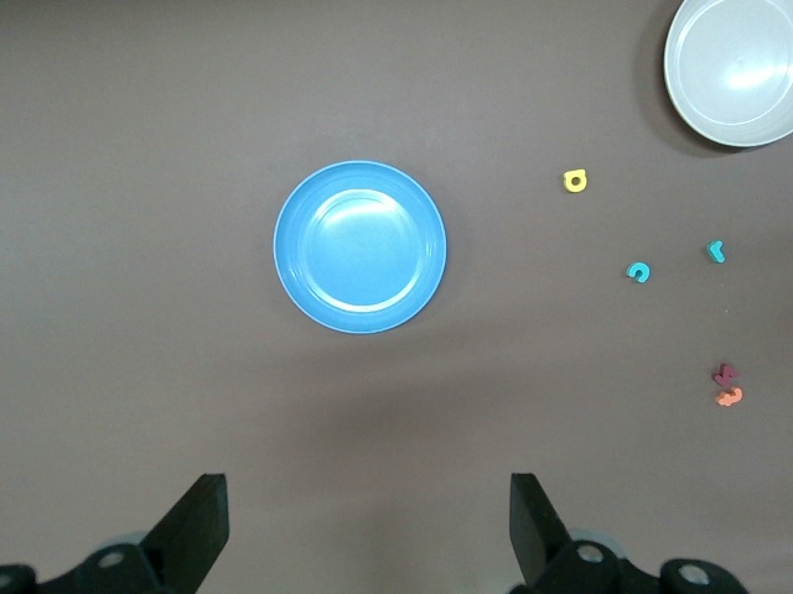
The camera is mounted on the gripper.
[request] The gripper needs to line up with the blue plate near (361, 248); what side-to-side move does that take?
[a] right 36 millimetres
[b] left 36 millimetres
[reply] b
[request] Up or down from the gripper's aim in the wrist cam: how far to the blue plate near (361, 248)?
[a] up 91 millimetres
[b] down 91 millimetres
[reply] a
[request] How far in the gripper's pointing direction does the blue plate near (361, 248) lie beyond the fingertips?
[a] 134 millimetres
[b] 409 millimetres
[c] 77 millimetres
[d] 234 millimetres
[reply] b
